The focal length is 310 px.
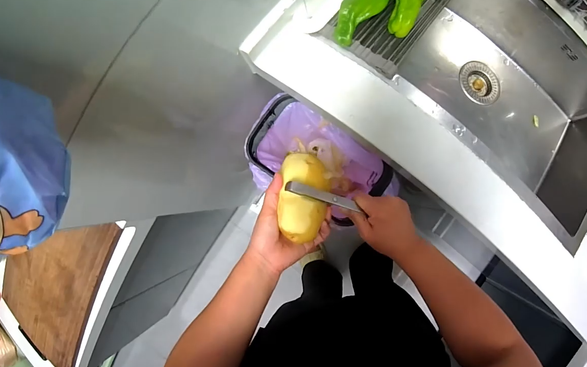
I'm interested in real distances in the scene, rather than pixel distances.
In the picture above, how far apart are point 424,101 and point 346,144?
18.5cm

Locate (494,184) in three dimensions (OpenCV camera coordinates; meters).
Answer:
(0.302, -0.007, 0.405)

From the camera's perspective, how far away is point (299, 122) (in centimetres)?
63.0

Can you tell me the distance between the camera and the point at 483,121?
24.58 inches

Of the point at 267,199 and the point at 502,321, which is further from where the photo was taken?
the point at 267,199

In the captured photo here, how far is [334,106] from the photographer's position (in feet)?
1.470

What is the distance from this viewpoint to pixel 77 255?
0.467 meters

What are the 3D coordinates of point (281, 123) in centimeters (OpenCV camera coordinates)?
(-2.5, -11.9, 61.6)

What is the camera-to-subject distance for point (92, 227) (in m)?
0.459

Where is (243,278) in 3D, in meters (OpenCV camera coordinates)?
(-0.060, 0.112, 0.358)

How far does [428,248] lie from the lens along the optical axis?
1.204 ft

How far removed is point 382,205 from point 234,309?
22.2 cm

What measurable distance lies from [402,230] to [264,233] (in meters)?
0.172

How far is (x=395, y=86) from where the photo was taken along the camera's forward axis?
0.439 metres

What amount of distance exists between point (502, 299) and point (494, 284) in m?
0.074

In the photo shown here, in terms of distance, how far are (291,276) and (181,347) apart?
3.044ft

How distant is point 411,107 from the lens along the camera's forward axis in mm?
432

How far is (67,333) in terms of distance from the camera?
0.481 meters

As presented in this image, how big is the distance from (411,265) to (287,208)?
0.169 meters
